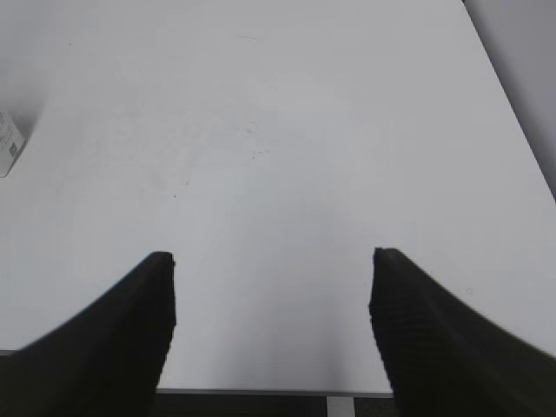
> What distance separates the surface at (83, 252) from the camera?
39.0 cm
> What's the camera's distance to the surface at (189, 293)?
37.2 cm
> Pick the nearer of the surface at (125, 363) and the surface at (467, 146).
the surface at (125, 363)
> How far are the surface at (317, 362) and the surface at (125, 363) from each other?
28.5 cm
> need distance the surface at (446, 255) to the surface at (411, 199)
6.8 cm
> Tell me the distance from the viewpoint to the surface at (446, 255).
40.6 cm
